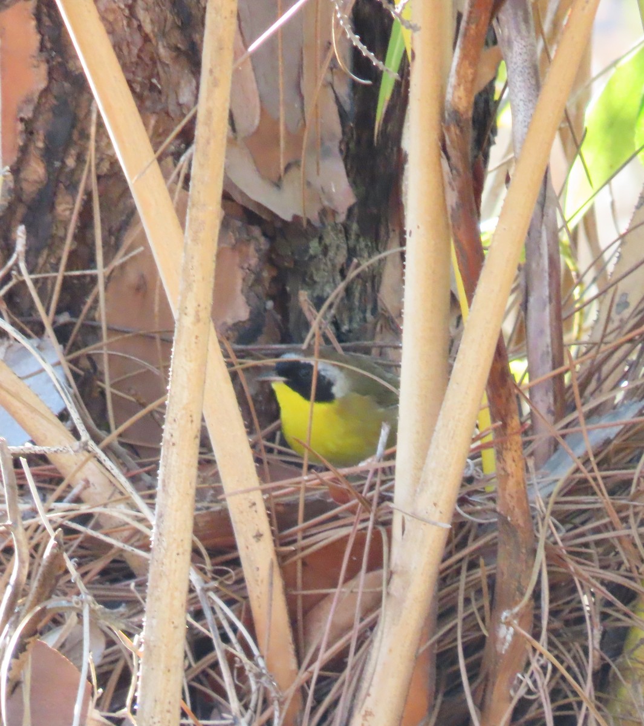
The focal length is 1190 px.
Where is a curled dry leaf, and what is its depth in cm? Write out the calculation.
Position in the image: (342, 610)
Edge pixels: (304, 642), (381, 577)
Span in pixels = √((381 − 304)² + (642 − 577)²) = 101 px
Actual span ≈ 5.3 cm
Depth = focal length × actual span / span in pixels = 1190 × 5.3 / 101 = 62.4 cm
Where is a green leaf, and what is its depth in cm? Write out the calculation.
Position in the image: (392, 65)
Edge pixels: (375, 137), (408, 2)
Span in pixels = √((408 − 375)² + (137 − 2)²) = 139 px
Actual span ≈ 7.9 cm
Depth = focal length × actual span / span in pixels = 1190 × 7.9 / 139 = 67.6 cm
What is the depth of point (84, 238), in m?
0.755
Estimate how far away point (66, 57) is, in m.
0.707
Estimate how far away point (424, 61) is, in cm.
54.8
